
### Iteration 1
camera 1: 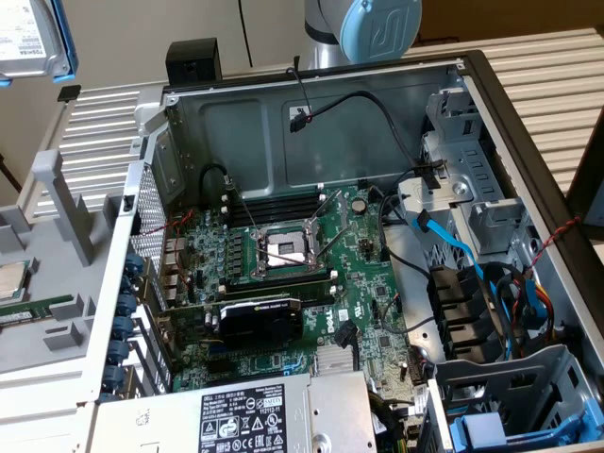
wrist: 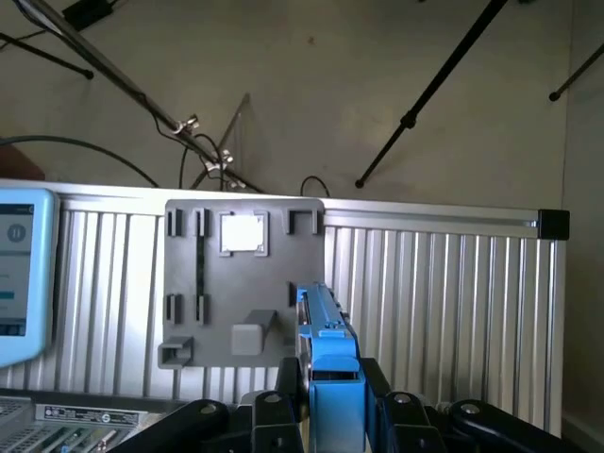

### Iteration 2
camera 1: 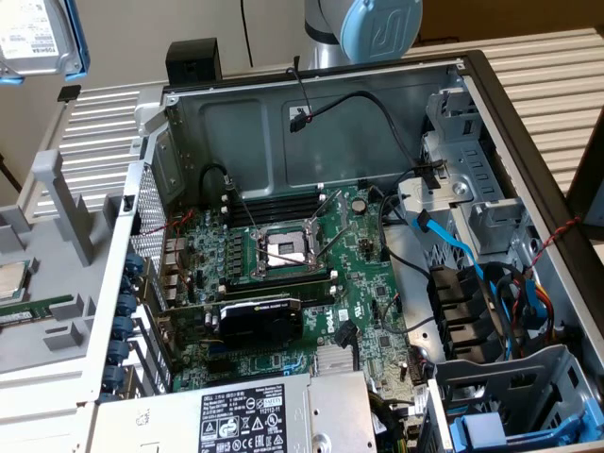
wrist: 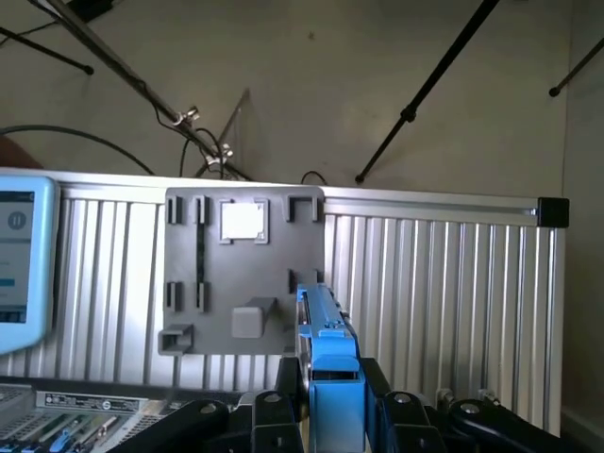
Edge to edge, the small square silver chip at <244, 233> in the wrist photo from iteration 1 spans 2.1 in.
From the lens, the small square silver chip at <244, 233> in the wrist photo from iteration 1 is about 18.4 in away.
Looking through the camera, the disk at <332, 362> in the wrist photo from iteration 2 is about 4.7 in away.
